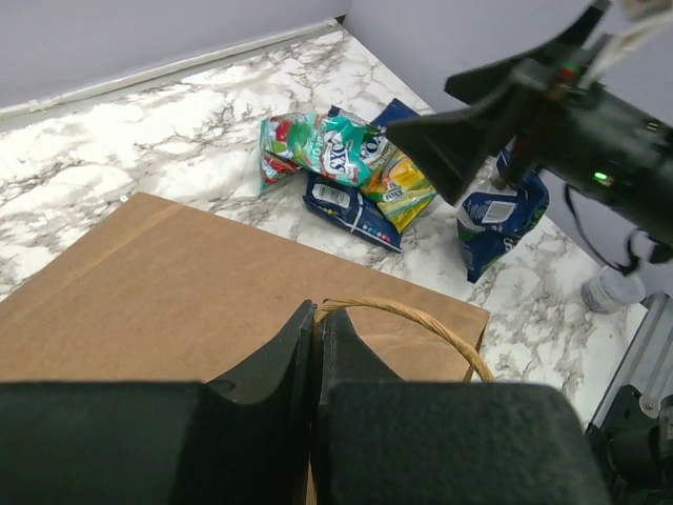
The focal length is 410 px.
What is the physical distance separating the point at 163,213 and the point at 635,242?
66.6 cm

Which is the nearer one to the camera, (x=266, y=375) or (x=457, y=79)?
(x=266, y=375)

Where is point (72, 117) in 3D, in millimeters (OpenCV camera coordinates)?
(-328, -172, 498)

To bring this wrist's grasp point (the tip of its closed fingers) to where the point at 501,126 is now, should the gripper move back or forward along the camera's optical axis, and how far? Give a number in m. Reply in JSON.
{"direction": "forward", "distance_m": 0.082}

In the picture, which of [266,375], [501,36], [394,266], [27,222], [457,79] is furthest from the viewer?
[501,36]

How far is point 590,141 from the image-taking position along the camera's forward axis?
239 millimetres

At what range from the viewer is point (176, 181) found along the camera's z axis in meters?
0.50

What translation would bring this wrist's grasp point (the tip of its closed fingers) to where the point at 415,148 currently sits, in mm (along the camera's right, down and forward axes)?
(61, -96, 145)

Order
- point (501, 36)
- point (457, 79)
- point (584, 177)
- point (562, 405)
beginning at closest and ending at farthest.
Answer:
point (562, 405)
point (584, 177)
point (457, 79)
point (501, 36)

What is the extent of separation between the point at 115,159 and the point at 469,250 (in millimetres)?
454

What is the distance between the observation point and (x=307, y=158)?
0.50 m

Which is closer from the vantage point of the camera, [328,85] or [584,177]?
[584,177]

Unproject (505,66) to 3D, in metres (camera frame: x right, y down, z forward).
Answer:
(0.128, -0.148, 0.317)

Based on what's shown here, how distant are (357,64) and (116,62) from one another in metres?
0.38

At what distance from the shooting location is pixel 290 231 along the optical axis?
50.7 cm

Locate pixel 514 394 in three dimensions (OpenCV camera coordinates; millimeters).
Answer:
(14, 11, 33)

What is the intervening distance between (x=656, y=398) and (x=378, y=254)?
426mm

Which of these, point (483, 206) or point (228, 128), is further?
point (228, 128)

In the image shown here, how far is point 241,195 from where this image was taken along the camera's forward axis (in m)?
0.51

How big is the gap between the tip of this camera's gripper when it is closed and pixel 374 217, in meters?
0.39

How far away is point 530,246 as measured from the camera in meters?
0.62

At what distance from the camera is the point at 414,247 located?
55.4 centimetres

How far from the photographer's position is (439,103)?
731mm

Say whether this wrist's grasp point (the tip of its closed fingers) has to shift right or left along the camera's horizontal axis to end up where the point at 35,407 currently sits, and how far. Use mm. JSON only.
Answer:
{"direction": "left", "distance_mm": 17}

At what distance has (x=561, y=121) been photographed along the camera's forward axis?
0.24m

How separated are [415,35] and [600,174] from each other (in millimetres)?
582
